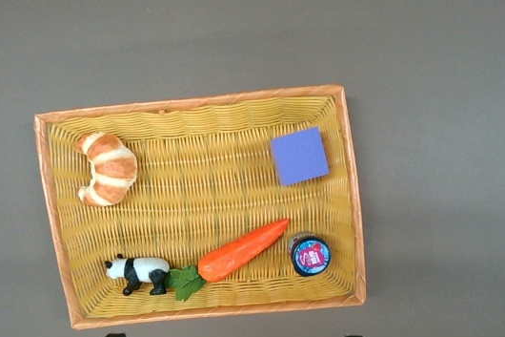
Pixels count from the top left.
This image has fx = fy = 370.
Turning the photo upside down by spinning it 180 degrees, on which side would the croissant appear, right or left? right
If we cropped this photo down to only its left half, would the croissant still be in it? yes
